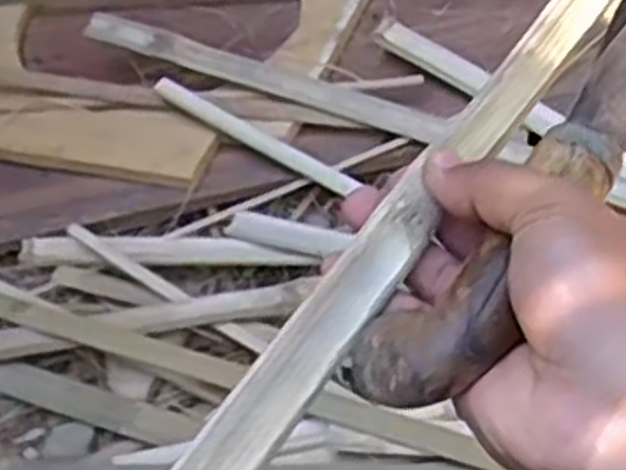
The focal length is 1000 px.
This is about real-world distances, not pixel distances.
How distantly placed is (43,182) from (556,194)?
0.881 metres

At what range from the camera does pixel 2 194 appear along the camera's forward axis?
3.647 ft

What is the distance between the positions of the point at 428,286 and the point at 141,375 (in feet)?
2.077

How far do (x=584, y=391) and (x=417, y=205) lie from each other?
9.8 cm

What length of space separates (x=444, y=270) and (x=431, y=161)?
1.55 inches

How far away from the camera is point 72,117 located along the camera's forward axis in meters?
1.146

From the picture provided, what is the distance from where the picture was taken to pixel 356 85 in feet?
3.547

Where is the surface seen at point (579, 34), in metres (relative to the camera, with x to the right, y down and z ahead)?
(0.109, -0.083, 0.403)

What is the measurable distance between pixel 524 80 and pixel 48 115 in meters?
0.853

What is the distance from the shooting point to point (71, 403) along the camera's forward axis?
0.947 metres

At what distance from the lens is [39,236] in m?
1.071

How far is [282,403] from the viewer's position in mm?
321

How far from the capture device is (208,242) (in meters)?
1.047

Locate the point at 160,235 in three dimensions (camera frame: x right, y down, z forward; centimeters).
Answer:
(-15.1, 0.1, 107.2)

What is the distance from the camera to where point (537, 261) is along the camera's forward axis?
296 mm

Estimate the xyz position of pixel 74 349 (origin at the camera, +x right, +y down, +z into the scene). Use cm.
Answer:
(-21.5, 10.8, 97.9)

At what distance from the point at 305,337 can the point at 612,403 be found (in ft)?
0.341

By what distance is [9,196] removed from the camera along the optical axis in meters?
1.108
